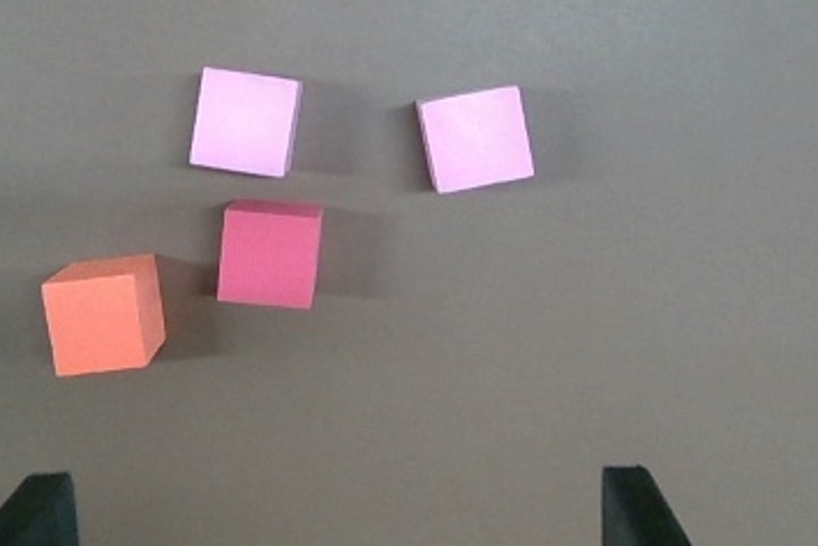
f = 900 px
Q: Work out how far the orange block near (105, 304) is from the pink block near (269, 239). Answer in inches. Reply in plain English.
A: Straight-line distance, the orange block near (105, 304) to the pink block near (269, 239): 4.4 inches.
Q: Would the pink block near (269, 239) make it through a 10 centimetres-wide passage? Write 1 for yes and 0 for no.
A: 1
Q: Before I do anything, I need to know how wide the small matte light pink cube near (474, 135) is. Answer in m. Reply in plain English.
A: The real-world width of the small matte light pink cube near (474, 135) is close to 0.064 metres.
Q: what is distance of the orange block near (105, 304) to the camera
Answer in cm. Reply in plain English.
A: The orange block near (105, 304) appears at a camera distance of 56.7 centimetres.
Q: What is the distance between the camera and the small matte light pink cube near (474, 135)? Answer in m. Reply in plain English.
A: From the viewpoint of this photo, the small matte light pink cube near (474, 135) is 0.566 metres away.
